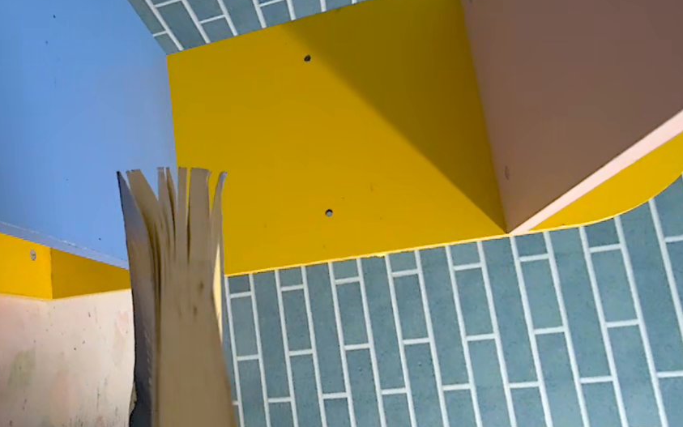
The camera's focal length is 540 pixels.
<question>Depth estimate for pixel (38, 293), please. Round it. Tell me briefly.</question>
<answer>In this image, the depth of pixel (38, 293) is roughly 17 in.</answer>
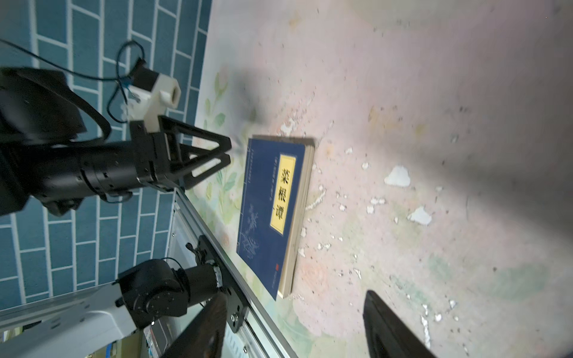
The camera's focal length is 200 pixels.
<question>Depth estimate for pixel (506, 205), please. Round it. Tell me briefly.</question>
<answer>In this image, the depth of pixel (506, 205) is roughly 5 in.</answer>
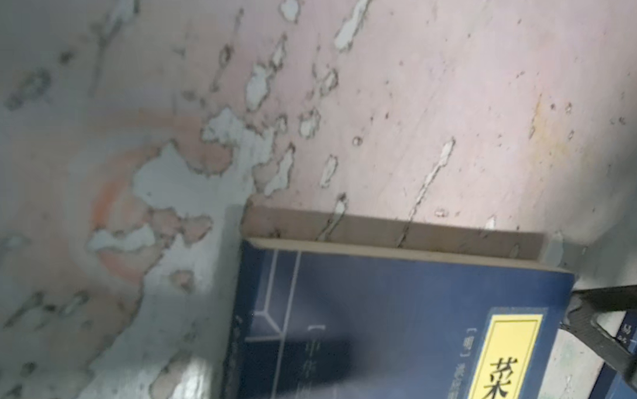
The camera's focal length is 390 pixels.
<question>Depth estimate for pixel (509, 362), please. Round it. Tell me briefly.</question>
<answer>In this image, the depth of pixel (509, 362) is roughly 5 in.</answer>
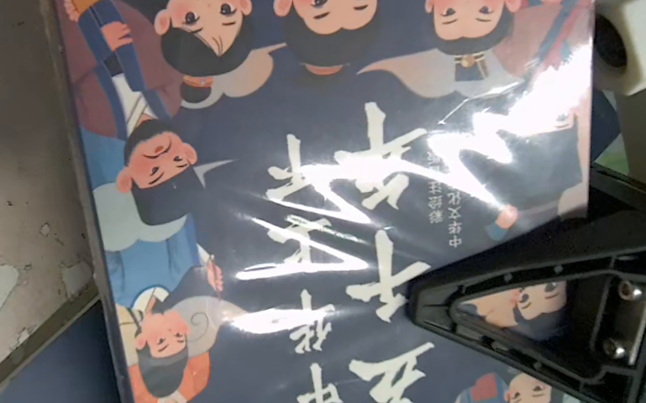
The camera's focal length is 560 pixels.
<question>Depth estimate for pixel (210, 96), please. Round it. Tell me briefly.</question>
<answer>In this image, the depth of pixel (210, 96) is roughly 7 in.</answer>
